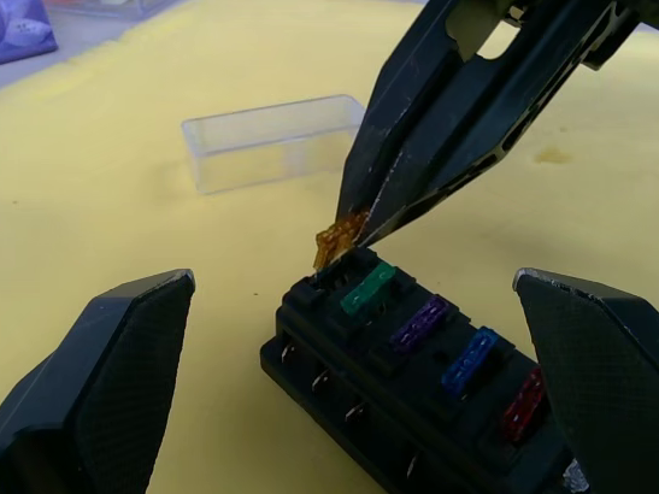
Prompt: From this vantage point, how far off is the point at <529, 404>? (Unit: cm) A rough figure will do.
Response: Looks like 11 cm.

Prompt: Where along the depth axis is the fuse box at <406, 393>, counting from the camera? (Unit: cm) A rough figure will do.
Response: It's about 12 cm away.

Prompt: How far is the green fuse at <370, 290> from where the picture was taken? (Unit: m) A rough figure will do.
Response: About 0.13 m.

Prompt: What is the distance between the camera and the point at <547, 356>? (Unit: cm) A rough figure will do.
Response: Its depth is about 9 cm.

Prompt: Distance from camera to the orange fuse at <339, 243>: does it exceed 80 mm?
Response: Yes

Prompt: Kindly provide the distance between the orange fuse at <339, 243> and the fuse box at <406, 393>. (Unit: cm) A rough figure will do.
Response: They're about 4 cm apart.

